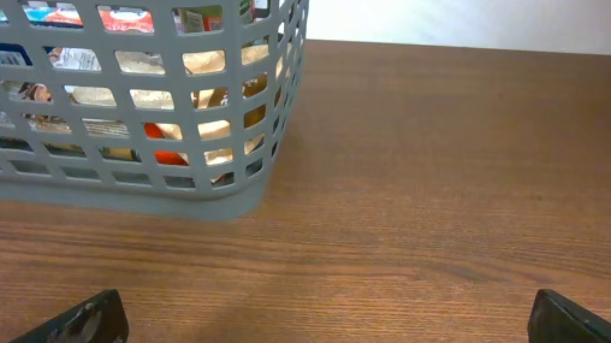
Q1. Could you estimate how much farther the spot at (563, 15) is from the camera than the spot at (137, 243) in centimetres? Tell me briefly.
A1. Close to 24.6 cm.

Q2. What is the distance between the camera and the spot at (344, 187) in centimetres? Answer in a sentence.
A2. It's about 34.7 cm away.

Q3. Pick the nearer of the spot at (125, 36) and the spot at (304, 163). Answer in a sentence.
A3. The spot at (125, 36) is closest.

Q4. the depth at the spot at (383, 116) in centimetres? Answer in a sentence.
A4. The camera is 43.5 cm from the spot at (383, 116).

Q5. Now find how far the spot at (137, 243) is from the spot at (344, 187). [centimetres] Answer in a sentence.
A5. It comes to 17.1 cm.

Q6. Where along the depth axis is the spot at (304, 288), counting from the camera in centimetres? Answer in a sentence.
A6. The camera is 27.1 cm from the spot at (304, 288).

Q7. Please give distance of the spot at (563, 15) from the spot at (383, 116). [centimetres] Answer in a sentence.
A7. It's about 35.6 cm.

